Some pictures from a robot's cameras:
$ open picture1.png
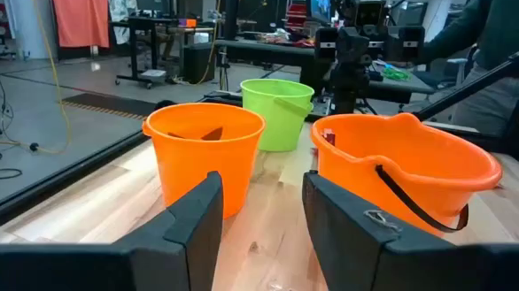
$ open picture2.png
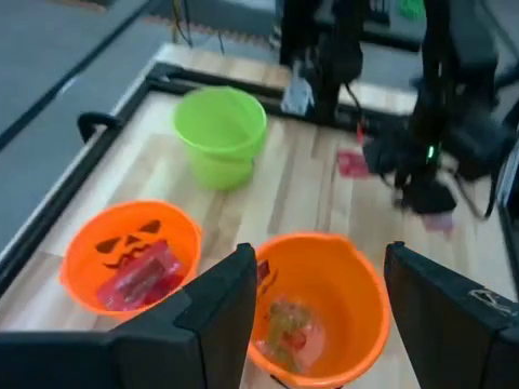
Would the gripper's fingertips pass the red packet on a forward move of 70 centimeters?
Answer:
yes
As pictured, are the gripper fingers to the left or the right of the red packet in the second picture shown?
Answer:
right
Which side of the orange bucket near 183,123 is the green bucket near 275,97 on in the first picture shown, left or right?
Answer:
right
